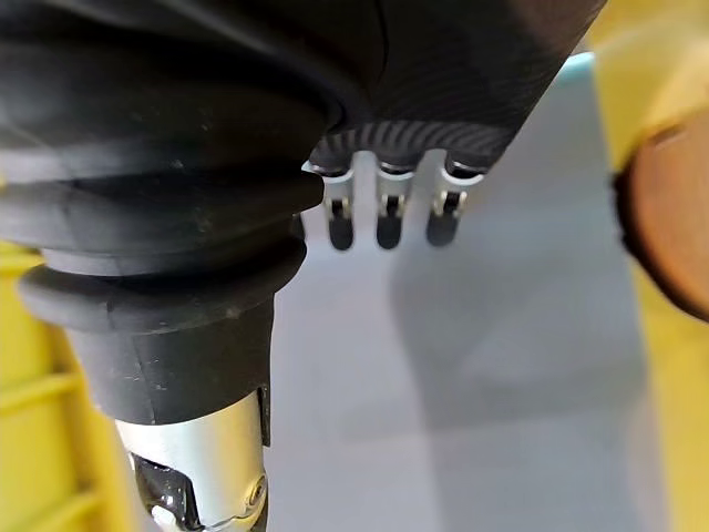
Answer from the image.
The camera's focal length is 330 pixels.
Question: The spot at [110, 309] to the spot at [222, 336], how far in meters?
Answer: 0.024

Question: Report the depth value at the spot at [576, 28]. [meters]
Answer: 0.075

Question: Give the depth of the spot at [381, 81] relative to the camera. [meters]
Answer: 0.076

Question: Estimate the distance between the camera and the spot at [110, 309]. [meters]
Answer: 0.052

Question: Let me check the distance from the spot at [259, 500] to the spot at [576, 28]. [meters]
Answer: 0.147

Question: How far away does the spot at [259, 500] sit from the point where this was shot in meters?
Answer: 0.101

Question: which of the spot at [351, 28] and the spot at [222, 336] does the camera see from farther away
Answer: spot at [222, 336]

